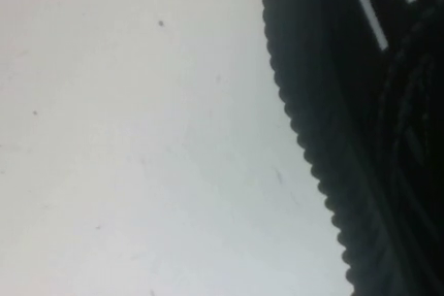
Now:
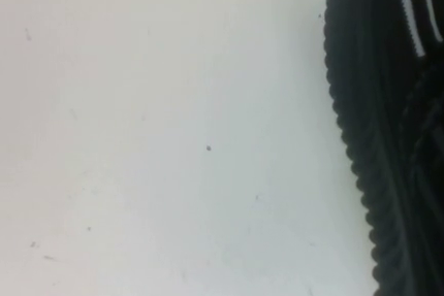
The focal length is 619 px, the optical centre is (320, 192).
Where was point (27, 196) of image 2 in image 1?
out of view
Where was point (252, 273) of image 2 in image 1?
[215, 157]
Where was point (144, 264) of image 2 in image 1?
[96, 149]
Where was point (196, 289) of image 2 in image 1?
[156, 174]
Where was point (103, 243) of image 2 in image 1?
[50, 128]
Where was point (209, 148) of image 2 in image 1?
[159, 22]
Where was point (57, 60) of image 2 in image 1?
out of view
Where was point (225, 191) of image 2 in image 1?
[180, 70]
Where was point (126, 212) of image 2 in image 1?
[72, 94]
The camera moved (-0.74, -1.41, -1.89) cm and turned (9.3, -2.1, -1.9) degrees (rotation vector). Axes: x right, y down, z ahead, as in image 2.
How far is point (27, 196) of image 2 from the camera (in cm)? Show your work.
In image 1: out of view, so can't triangulate
Depth ≈ 35.9 cm
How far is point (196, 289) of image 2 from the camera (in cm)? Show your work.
In image 1: (156, 174)
Lens distortion: small
Without the rotation = (156, 174) rotated by (-9.3, 2.1, 1.9) degrees = (178, 270)
Parallax in y = 270 - 289 = -19 px
Pixels from centre = 270 - 192 = 78 px
Depth = (focal length · move down - pixels from centre · move ahead) / parallax = (619 · (-1.41) - 78 · (-1.89)) / (-19) = (-872.79 - (-147.42)) / (-19) = -725.37 / (-19) = 38.2 cm
